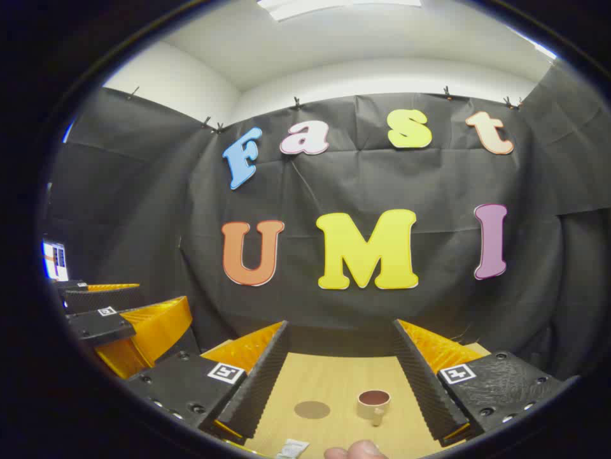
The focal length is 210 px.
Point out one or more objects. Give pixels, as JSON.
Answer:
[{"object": "coaster", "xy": [312, 409]}, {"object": "cup", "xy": [373, 405]}]

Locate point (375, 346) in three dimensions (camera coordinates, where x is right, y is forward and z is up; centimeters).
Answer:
(24.3, 62.4, -50.8)

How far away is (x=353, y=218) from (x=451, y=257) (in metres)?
0.386

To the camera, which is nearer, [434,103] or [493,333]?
[493,333]

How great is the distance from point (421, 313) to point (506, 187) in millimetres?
676

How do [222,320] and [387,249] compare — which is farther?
[222,320]

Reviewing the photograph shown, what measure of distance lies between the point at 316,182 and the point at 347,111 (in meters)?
0.440

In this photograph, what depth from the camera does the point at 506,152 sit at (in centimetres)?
49.9

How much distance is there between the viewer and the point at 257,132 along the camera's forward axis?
94.1 cm

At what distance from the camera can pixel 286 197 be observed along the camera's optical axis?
0.822 metres

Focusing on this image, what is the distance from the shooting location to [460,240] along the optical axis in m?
0.547

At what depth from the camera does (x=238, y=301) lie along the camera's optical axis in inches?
31.41

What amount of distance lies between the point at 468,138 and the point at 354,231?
713 millimetres

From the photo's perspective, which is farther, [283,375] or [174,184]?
[174,184]

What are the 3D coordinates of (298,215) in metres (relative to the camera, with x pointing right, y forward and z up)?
(-0.029, 0.789, 0.060)

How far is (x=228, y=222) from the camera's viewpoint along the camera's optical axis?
0.885 meters

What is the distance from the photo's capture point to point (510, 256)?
458 mm

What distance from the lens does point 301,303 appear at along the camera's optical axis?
28.26 inches
